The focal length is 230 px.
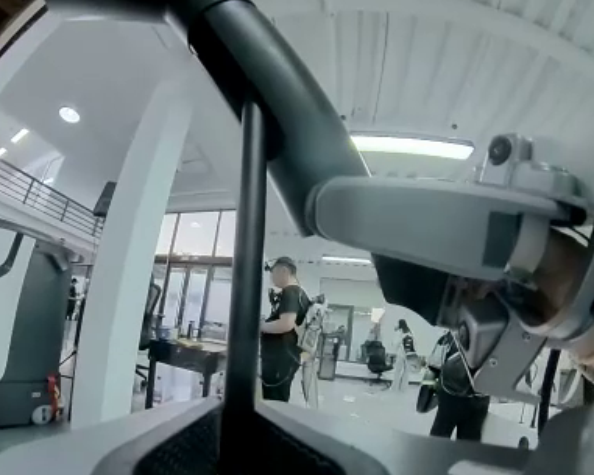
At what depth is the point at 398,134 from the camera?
1.897m

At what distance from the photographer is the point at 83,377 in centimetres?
67.2

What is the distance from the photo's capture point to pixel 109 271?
87.5 centimetres

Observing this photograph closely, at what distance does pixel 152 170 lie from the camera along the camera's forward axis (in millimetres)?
1103

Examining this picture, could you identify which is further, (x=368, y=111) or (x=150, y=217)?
(x=368, y=111)

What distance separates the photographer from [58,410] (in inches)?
24.54

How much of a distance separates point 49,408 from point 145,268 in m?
0.998

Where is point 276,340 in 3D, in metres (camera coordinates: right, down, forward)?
(-0.124, 0.739, 1.595)

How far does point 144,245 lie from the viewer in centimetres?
102.7

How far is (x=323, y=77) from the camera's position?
1.801m

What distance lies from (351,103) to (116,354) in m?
2.467

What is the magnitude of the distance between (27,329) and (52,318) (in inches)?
6.18

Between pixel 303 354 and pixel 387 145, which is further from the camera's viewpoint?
pixel 387 145

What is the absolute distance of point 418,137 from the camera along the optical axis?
74.02 inches

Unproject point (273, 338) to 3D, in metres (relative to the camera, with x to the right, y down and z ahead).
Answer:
(-0.148, 0.732, 1.603)

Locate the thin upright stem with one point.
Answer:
[242,360]

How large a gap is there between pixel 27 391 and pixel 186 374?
39.36 inches

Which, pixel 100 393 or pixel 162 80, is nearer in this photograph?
pixel 100 393
